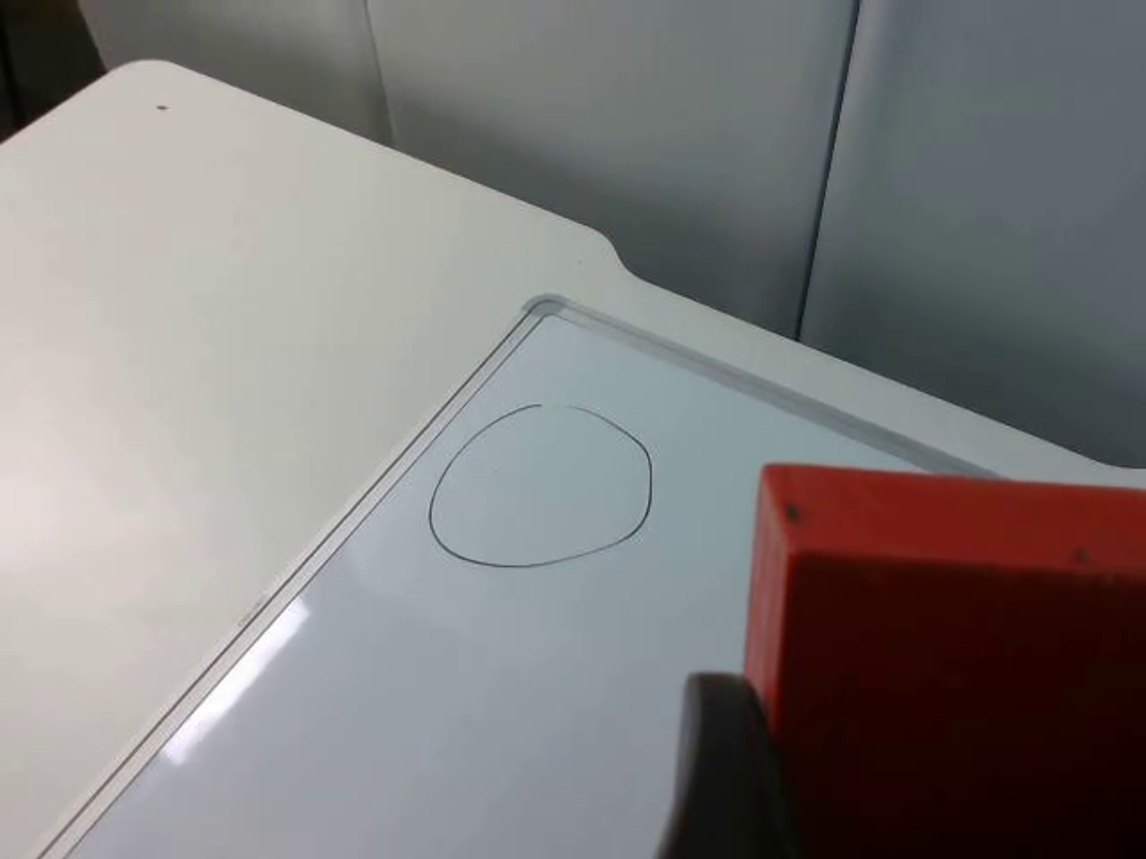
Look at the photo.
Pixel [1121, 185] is 146 mm above the tabletop.
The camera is 524 mm above the tabletop.
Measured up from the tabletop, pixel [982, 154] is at 139 mm.
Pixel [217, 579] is 0 mm above the tabletop.
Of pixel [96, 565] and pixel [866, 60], pixel [96, 565] is lower.
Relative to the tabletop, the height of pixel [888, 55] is 183 mm.
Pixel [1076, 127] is 172 mm above the tabletop.
